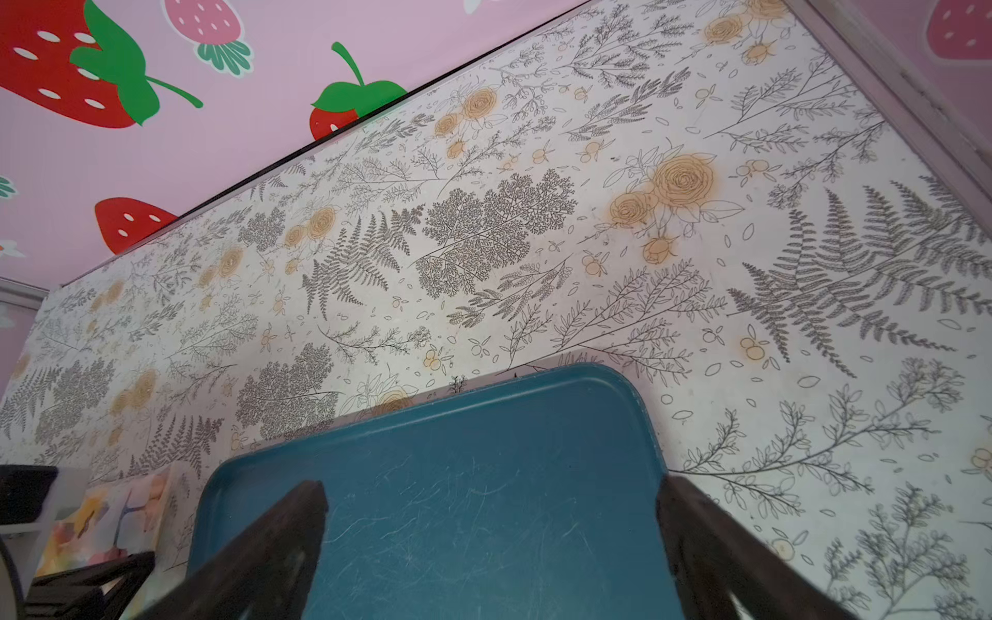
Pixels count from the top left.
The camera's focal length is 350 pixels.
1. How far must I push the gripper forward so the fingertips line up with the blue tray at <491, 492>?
8.9 cm
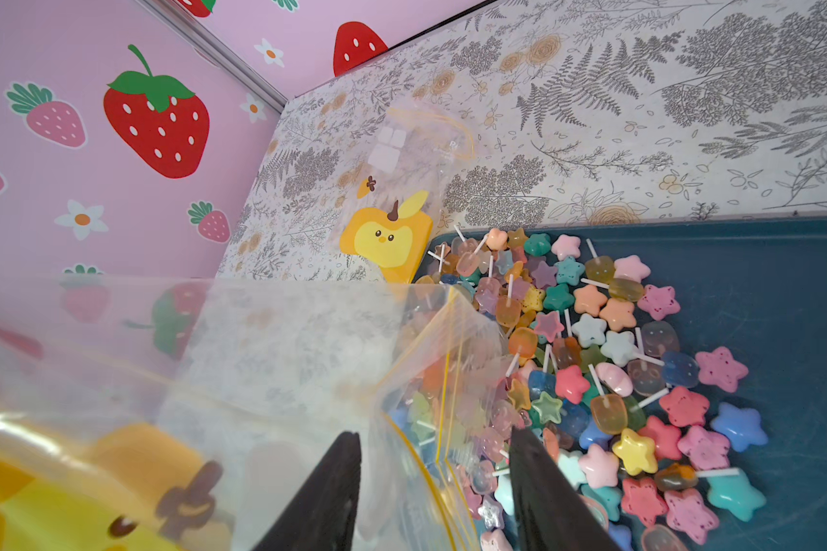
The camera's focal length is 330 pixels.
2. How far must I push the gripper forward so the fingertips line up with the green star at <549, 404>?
10.6 cm
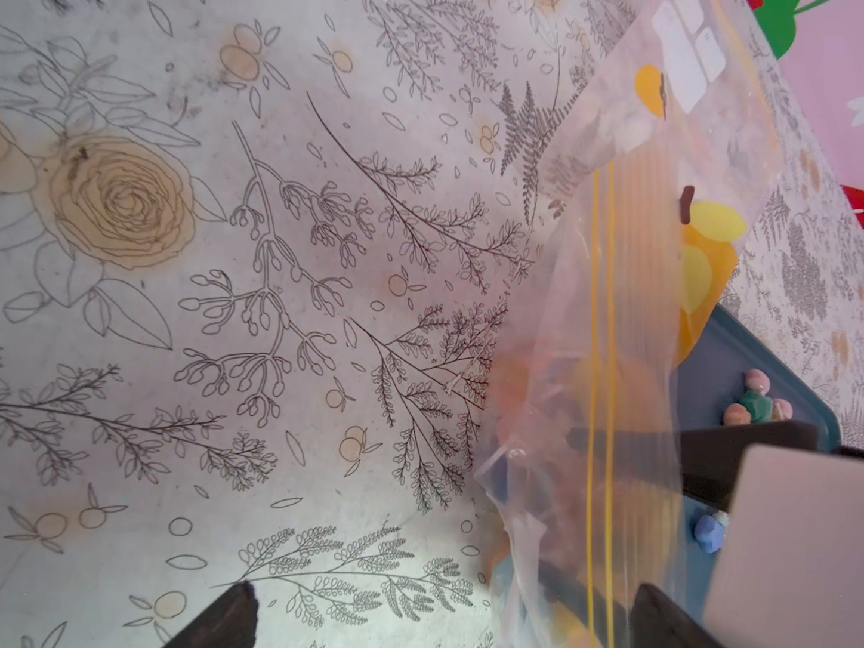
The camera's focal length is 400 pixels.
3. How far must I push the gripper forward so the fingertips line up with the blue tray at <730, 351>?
25.2 cm
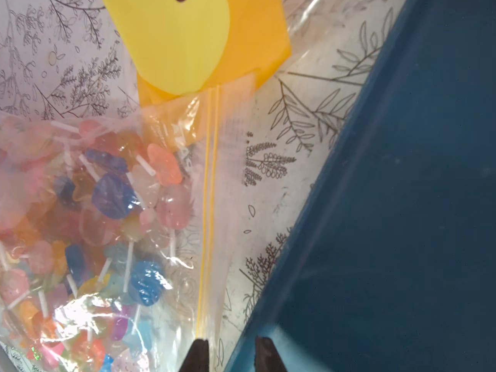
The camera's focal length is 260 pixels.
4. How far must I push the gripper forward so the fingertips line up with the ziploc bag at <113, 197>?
6.3 cm
